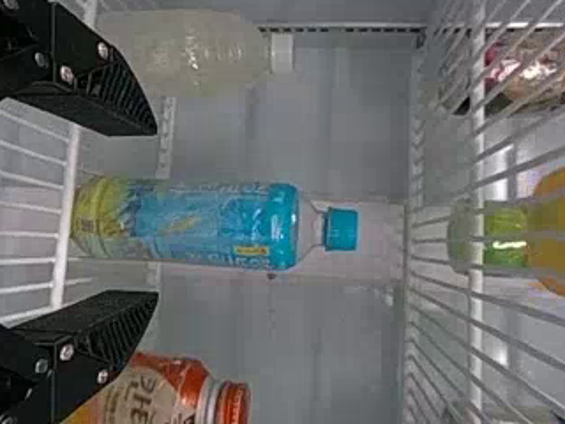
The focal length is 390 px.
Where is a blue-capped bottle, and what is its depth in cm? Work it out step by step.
Location: (248, 225)
Opposite edges: (73, 215), (355, 231)
Size in the image = sqrt((355 - 73)^2 + (231 - 215)^2) = 282 px
Actual size ≈ 19.9 cm
Distance = focal length * actual size / size in the image = 390 * 19.9 / 282 = 27.5 cm
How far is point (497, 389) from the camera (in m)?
0.41
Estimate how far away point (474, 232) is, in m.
0.25
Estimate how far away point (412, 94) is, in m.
0.43
